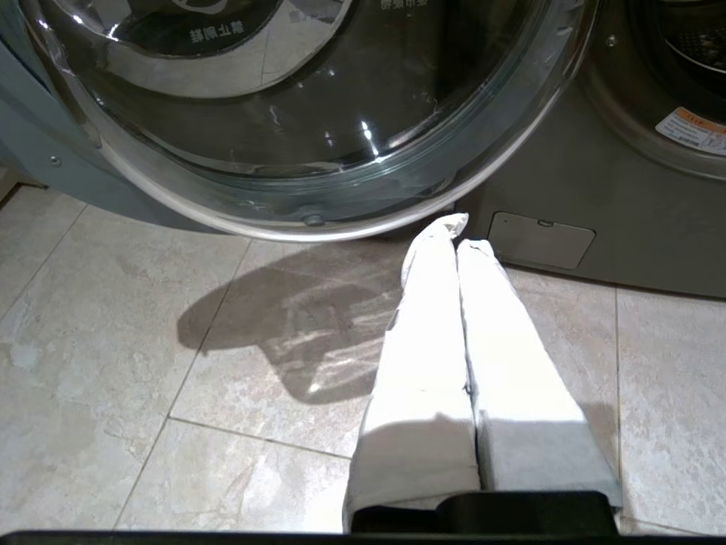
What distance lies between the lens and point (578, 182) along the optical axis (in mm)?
704

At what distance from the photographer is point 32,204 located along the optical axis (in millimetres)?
1064

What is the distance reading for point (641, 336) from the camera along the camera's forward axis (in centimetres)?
83.3

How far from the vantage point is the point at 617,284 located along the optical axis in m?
0.894

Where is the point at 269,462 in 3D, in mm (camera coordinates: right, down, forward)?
(-143, 289, 760)

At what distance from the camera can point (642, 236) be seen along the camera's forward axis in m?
0.758

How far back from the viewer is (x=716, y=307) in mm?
858

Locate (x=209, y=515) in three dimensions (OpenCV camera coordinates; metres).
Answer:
(-0.223, 0.352, 0.726)

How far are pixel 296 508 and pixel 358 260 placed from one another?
0.443 meters

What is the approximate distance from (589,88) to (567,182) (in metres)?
0.151

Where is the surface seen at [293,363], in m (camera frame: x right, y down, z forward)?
(-0.119, 0.154, 0.844)

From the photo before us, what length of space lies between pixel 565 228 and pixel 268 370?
0.548m

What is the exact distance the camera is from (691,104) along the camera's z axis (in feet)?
1.974

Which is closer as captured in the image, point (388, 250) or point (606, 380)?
point (606, 380)

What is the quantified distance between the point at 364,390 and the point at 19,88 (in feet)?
1.941

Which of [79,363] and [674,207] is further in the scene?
[79,363]

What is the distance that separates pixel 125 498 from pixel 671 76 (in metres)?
0.949

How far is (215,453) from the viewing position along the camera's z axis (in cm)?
77.2

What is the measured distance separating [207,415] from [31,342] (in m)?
0.353

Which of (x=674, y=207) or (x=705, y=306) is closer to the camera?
(x=674, y=207)

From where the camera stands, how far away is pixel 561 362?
32.13 inches
